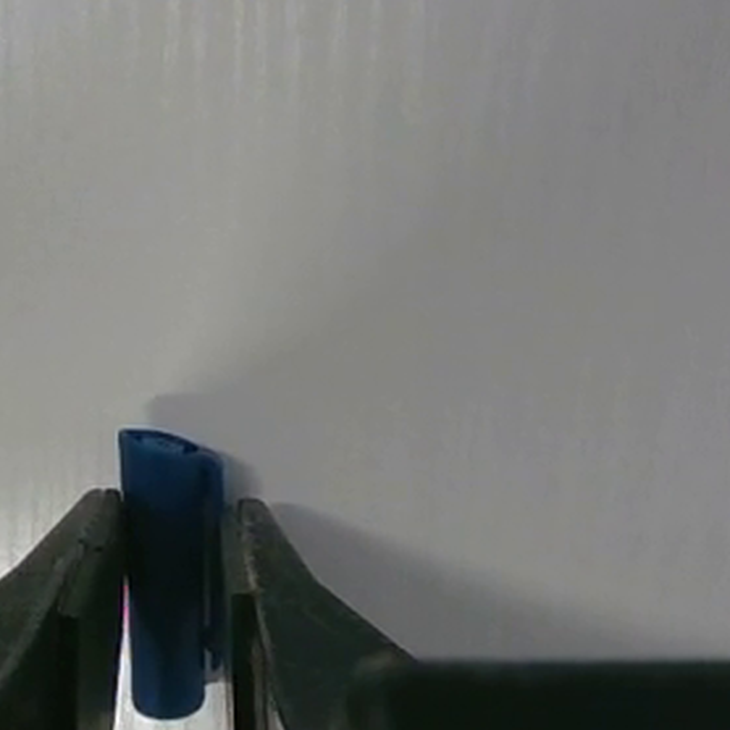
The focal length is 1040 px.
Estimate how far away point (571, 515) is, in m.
0.141
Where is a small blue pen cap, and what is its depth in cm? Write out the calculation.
Pixel: (171, 568)
Opposite edges: (171, 434), (186, 715)
Apparent span = sqrt((186 - 171)^2 + (715 - 434)^2) = 281 px
Actual span ≈ 4.2 cm
Distance = focal length * actual span / apparent span = 1040 * 4.2 / 281 = 15.5 cm
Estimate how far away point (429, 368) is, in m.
0.142
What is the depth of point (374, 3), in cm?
13.6
